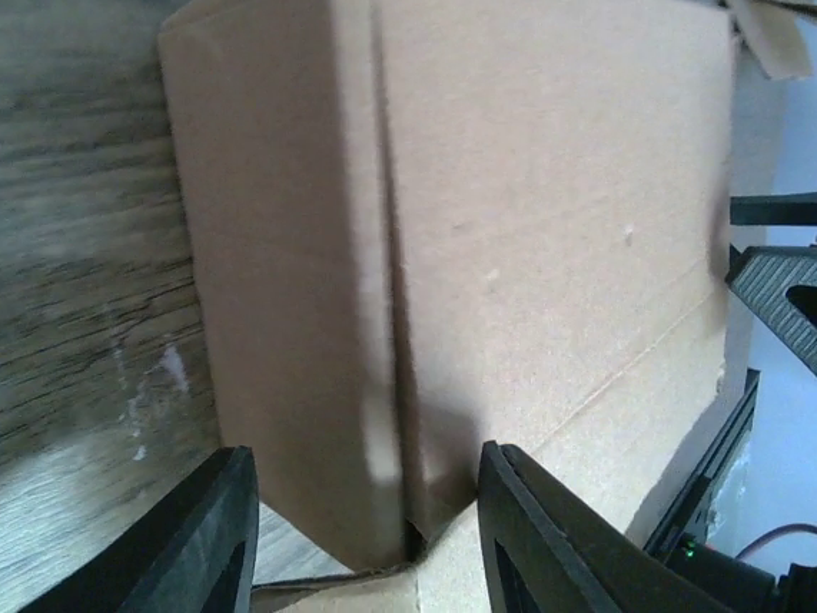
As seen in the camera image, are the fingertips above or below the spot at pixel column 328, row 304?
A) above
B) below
B
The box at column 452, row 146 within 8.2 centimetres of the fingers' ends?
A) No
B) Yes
B
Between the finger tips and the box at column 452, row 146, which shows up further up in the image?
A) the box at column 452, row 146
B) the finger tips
A
